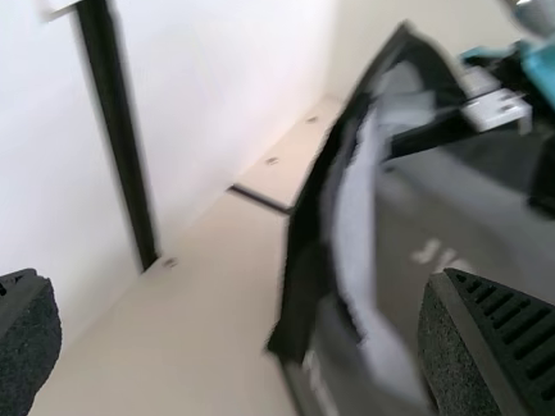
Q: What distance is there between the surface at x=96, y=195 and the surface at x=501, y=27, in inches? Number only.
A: 24.5
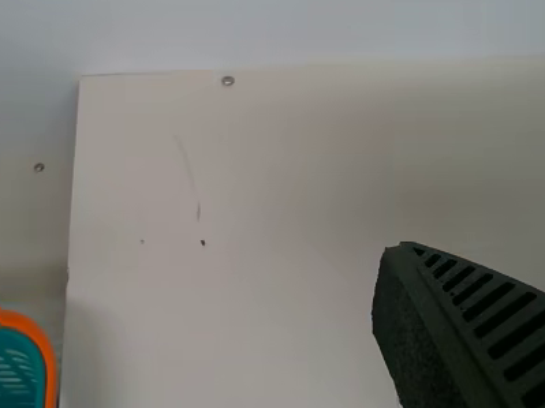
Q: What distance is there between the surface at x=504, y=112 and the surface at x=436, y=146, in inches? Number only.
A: 3.9
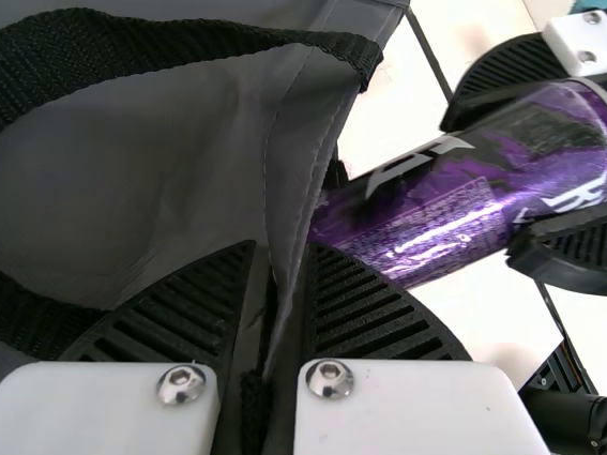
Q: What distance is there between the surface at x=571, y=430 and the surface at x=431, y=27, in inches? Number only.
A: 20.2
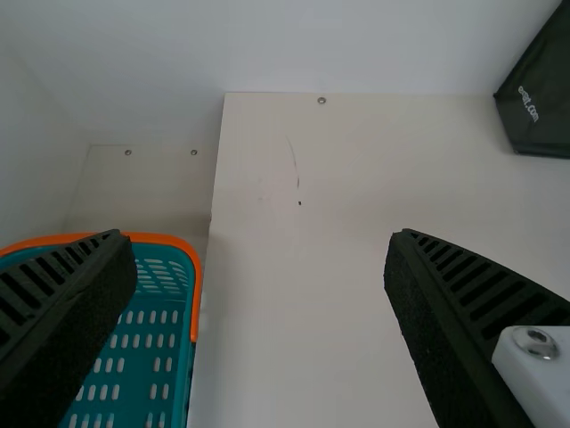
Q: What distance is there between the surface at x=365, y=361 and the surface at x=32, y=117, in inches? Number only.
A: 25.1
